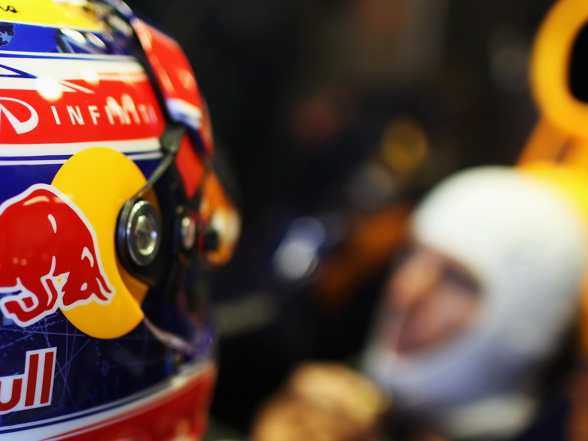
Actual length of the visor pivot screw at (142, 232), please.
[1] 1.4 centimetres
[2] 2.6 centimetres
Answer: 2
Can you tell how far the visor pivot screw at (142, 232) is from the camera?
[1] 39.4 centimetres
[2] 25.0 centimetres
Answer: 1
